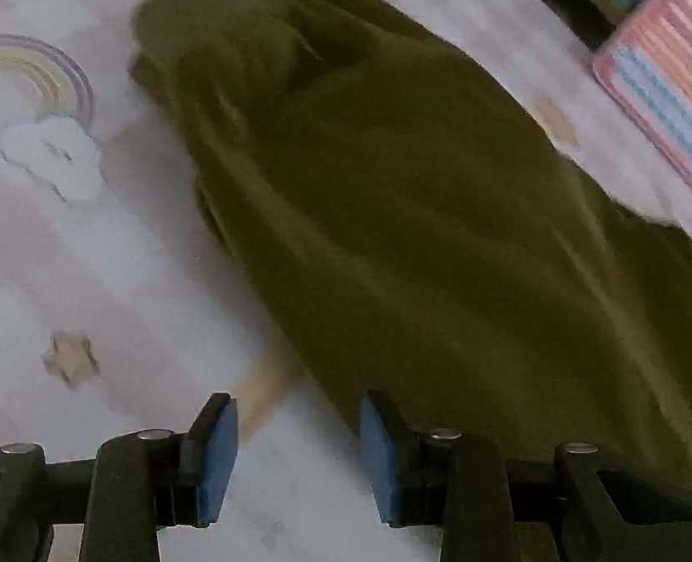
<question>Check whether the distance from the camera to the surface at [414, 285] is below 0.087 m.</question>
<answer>no</answer>
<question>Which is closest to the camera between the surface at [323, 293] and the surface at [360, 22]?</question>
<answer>the surface at [323, 293]</answer>
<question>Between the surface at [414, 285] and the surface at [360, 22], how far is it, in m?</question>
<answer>0.102 m</answer>
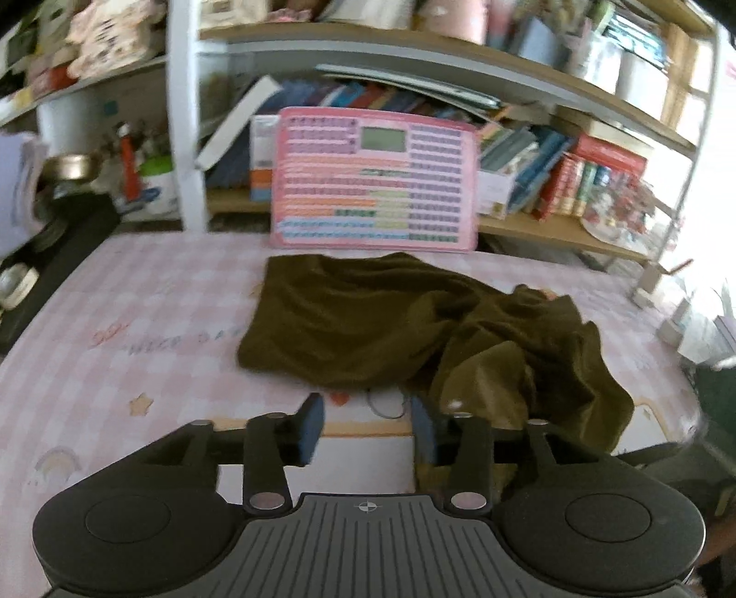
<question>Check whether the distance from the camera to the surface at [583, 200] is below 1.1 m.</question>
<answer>yes</answer>
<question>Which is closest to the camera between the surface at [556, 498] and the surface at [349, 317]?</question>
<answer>the surface at [556, 498]</answer>
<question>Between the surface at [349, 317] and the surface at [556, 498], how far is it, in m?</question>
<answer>0.306 m</answer>
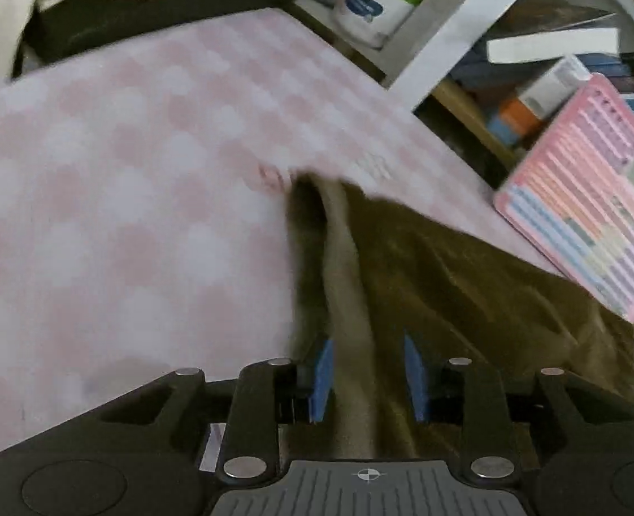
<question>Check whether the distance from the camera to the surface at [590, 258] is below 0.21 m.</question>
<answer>no</answer>
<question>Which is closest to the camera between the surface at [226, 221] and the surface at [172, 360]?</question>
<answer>the surface at [172, 360]</answer>
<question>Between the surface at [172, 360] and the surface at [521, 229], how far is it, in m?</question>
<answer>0.405 m</answer>
